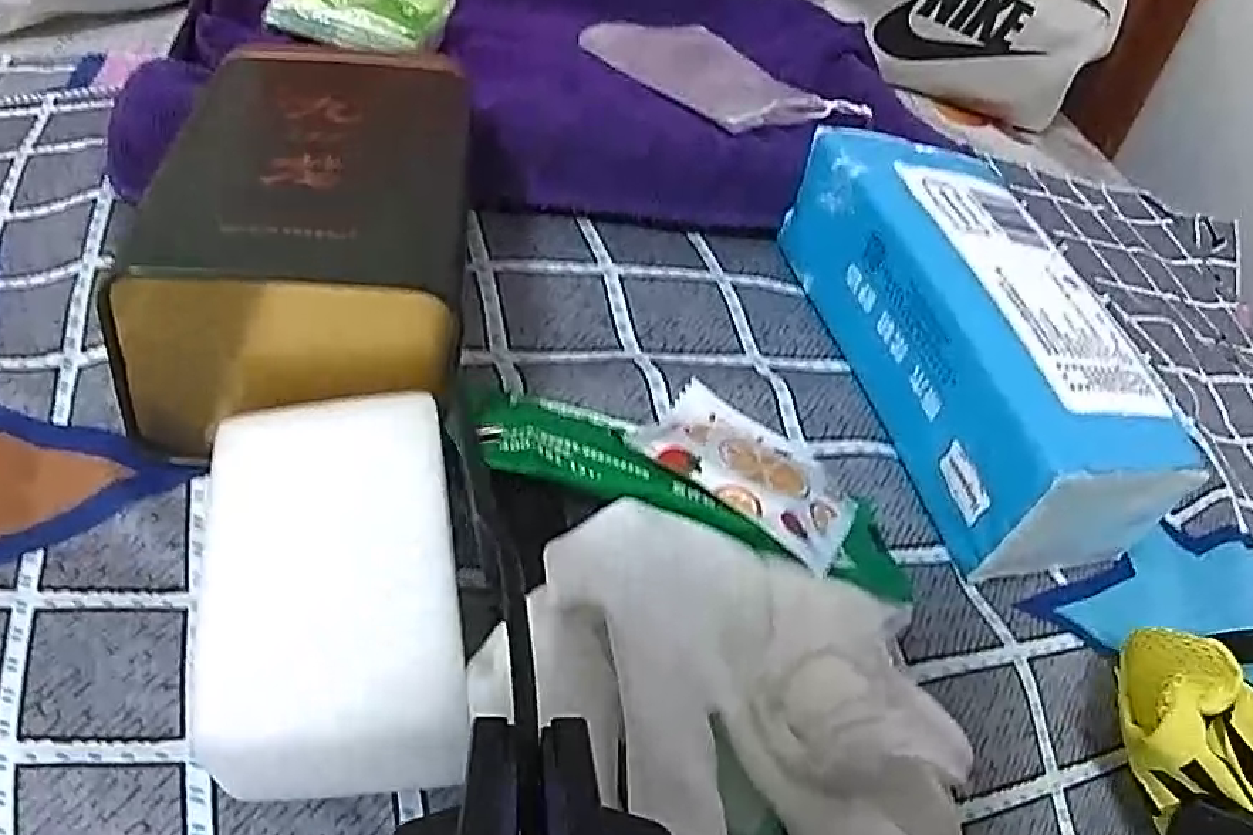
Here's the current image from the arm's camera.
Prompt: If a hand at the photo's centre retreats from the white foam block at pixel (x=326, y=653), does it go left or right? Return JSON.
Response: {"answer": "right"}

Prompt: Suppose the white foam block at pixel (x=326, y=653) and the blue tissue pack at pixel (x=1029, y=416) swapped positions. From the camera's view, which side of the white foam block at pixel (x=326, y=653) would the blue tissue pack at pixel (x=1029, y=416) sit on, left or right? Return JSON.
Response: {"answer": "left"}

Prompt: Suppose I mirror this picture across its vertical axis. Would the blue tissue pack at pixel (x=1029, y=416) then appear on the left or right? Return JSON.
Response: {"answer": "left"}

